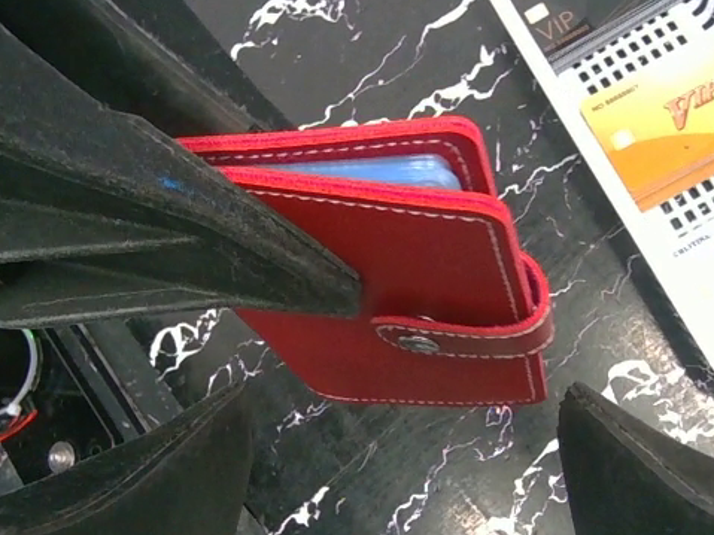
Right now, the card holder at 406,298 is 0.025 m from the gripper tips.
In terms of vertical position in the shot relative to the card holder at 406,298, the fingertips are further down.
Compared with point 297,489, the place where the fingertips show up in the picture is higher.
